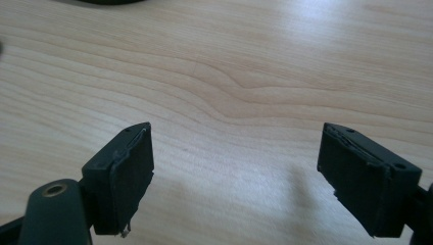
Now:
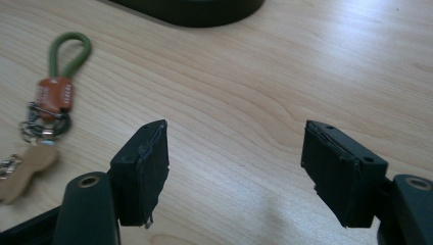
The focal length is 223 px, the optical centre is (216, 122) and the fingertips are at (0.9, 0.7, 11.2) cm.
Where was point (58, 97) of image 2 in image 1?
out of view
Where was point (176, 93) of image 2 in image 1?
[105, 81]
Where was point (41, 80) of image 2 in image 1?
out of view
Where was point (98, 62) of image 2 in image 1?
[11, 61]
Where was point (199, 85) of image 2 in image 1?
[131, 67]
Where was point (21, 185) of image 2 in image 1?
out of view
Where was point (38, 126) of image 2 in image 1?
out of view
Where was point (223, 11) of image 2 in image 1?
out of view
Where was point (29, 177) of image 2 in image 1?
out of view
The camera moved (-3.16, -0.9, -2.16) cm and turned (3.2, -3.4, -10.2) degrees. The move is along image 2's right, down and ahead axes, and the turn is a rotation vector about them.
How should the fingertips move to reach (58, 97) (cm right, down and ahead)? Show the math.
Match in image 1: out of view, so can't triangulate
Estimated depth ≈ 17.9 cm
Right of the camera = (x − centre x) × depth / focal length = (58 − 216) × 17.9 / 223 = -12.7 cm
Down from the camera = (y − centre y) × depth / focal length = (97 − 122) × 17.9 / 223 = -2.0 cm
From the fingertips = (right, down, depth) − fingertips = (-12.7, -2.0, 17.9) − (0.9, 0.7, 11.2) = (-13.6, -2.7, 6.7) cm
Would closing now pinch that exact spot? no
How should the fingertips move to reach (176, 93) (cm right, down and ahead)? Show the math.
Match in image 1: (105, 81)
Lens distortion: small
Corrected for the turn = (105, 81) rotated by (-3.2, 3.4, 10.2) degrees = (130, 77)
Disparity in x = 130 − 176 = -46 px
Pixels from centre = 130 − 216 = -86 px
Depth = (focal length × move right − pixels from centre × move ahead) / disparity = (223 × (-3.16) − (-86) × (-2.16)) / (-46) = (-704.68 − 185.76) / (-46) = -890.44 / (-46) = 19.4 cm
Right of the camera = (x − centre x) × depth / focal length = (176 − 216) × 19.4 / 223 = -3.5 cm
Down from the camera = (y − centre y) × depth / focal length = (93 − 122) × 19.4 / 223 = -2.5 cm
From the fingertips = (right, down, depth) − fingertips = (-3.5, -2.5, 19.4) − (0.9, 0.7, 11.2) = (-4.4, -3.2, 8.2) cm
Would closing now pinch that exact spot? no
